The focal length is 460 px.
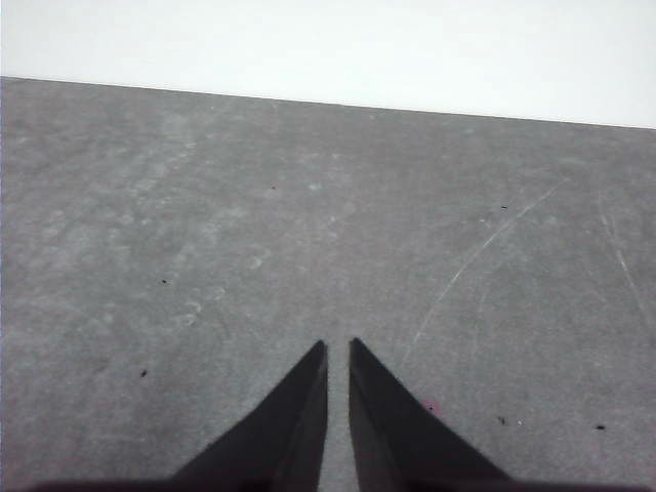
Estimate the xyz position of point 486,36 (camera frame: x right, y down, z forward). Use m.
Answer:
(0.204, -0.284, 0.633)

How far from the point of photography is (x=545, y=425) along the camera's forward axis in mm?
250

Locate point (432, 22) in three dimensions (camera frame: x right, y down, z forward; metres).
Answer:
(0.129, -0.301, 0.626)

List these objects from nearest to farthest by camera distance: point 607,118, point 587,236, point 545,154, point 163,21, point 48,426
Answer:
1. point 48,426
2. point 587,236
3. point 545,154
4. point 163,21
5. point 607,118

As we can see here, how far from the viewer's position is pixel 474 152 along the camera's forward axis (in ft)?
1.892

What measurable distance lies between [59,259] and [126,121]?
299 millimetres

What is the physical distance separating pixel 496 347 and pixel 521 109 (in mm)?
503

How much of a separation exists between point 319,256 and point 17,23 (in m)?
0.620

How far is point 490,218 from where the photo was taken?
43.7 cm

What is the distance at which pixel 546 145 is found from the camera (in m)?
0.616

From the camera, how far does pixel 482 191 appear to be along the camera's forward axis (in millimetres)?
486

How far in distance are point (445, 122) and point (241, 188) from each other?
1.145ft

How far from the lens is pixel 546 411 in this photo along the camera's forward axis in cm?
25.8

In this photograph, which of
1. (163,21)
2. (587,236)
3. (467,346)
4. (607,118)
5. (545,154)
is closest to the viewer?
(467,346)

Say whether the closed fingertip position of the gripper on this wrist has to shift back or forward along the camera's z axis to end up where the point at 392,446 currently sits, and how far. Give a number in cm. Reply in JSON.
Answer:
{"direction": "back", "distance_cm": 4.9}

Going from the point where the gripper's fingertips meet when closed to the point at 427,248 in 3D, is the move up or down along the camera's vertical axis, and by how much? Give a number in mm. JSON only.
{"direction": "up", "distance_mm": 26}

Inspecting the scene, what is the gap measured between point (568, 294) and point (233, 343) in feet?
0.810

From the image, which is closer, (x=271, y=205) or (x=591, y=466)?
(x=591, y=466)

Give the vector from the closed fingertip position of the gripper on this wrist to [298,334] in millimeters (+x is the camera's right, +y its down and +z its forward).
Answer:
(-25, 28, 170)

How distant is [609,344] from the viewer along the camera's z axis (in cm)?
30.6

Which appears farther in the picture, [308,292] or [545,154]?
[545,154]

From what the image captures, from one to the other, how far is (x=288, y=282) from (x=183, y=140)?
29.2 centimetres

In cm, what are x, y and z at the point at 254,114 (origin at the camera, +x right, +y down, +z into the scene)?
(-11.3, -18.1, 64.0)

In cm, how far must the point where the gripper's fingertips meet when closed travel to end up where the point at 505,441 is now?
16.3

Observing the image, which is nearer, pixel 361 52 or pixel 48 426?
pixel 48 426

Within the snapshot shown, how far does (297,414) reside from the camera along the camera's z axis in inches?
3.30

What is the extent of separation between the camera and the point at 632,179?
53.8cm
